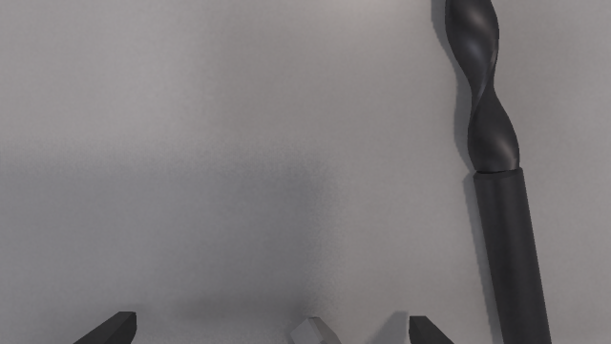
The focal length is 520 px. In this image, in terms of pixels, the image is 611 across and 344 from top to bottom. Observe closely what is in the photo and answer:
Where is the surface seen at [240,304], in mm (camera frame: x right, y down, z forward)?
(-16, 32, 124)

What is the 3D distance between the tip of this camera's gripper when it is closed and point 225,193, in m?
0.032

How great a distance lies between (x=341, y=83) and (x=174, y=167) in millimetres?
42

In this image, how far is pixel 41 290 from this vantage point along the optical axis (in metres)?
0.121

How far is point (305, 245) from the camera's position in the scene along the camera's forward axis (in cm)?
12.2

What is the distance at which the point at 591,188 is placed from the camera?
12.4 centimetres

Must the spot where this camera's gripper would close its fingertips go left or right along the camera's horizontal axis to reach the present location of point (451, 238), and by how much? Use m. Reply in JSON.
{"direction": "right", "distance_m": 0.043}

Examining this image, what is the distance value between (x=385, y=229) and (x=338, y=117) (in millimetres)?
29

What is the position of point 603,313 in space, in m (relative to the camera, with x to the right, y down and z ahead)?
(0.075, 0.036, 0.130)

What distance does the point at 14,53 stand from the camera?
11.1cm

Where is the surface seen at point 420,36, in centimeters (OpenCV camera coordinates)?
(2.6, -3.0, 11.5)

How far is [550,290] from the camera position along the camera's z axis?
128 millimetres

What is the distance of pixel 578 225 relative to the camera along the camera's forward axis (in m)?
0.125

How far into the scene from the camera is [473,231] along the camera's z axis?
124mm

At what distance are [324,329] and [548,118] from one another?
7.2 centimetres

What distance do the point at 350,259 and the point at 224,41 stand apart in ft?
0.191

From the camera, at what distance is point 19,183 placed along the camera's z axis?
11.6cm

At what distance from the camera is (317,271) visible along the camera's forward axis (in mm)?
124

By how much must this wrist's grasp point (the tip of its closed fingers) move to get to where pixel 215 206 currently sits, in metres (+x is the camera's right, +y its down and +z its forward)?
(-0.013, -0.027, 0.001)

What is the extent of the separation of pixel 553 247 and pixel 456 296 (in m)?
0.026
